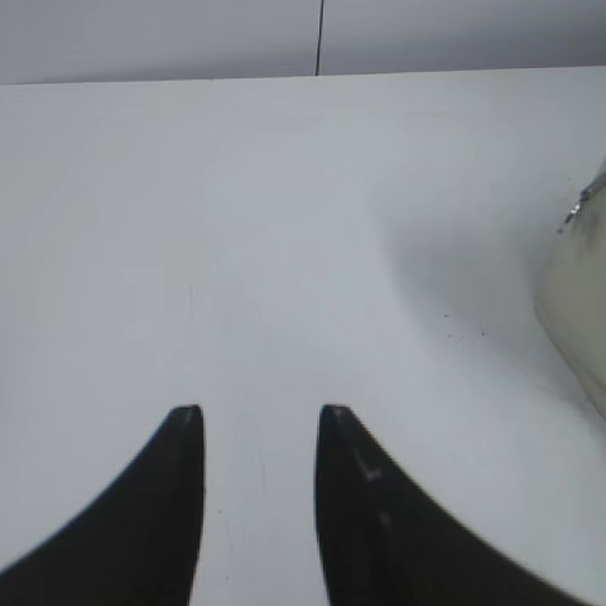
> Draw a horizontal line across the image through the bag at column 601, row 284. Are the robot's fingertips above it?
no
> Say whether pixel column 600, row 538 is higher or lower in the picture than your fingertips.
lower
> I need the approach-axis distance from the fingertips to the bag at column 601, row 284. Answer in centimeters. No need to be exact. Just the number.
25
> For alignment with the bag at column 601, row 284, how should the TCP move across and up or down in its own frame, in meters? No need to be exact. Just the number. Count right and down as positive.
+0.21, +0.06
